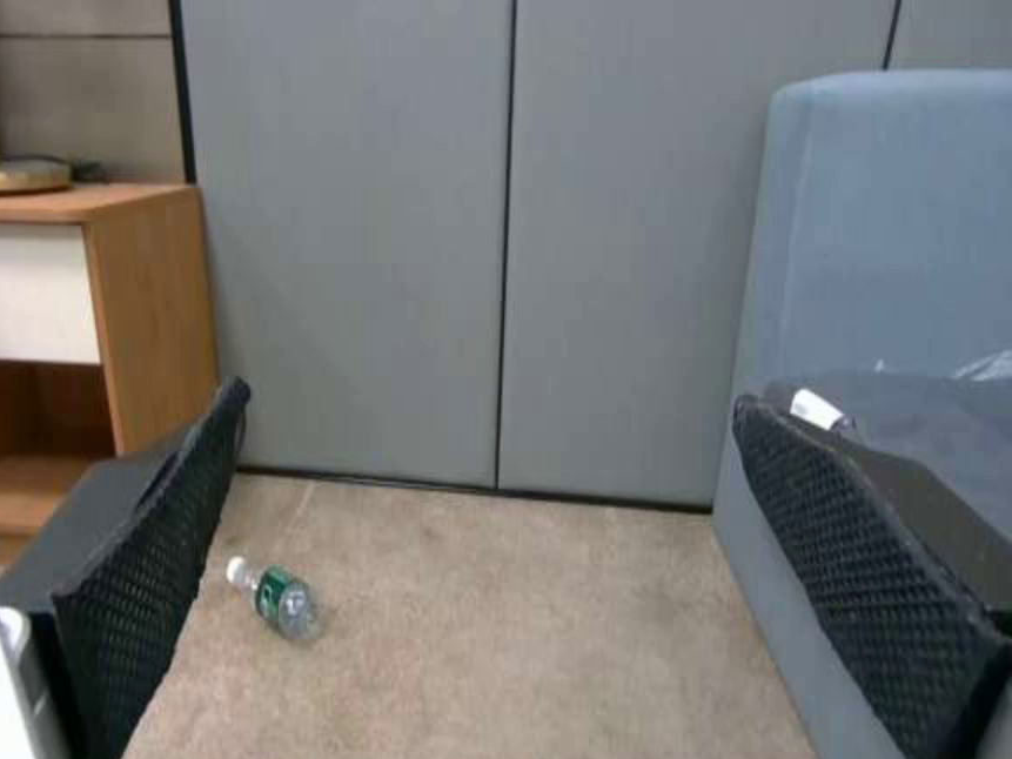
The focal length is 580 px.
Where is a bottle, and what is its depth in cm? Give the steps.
Position in the image: (277, 598)
Edge pixels: (238, 555), (316, 633)
Apparent size = sqrt((316 - 238)**2 + (633 - 555)**2) = 110 px
Real size ~ 15.6 cm
Depth = focal length * real size / apparent size = 580 * 15.6 / 110 = 82.3 cm
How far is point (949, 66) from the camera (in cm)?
81.2
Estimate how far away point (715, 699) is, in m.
0.692
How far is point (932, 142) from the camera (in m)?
0.687
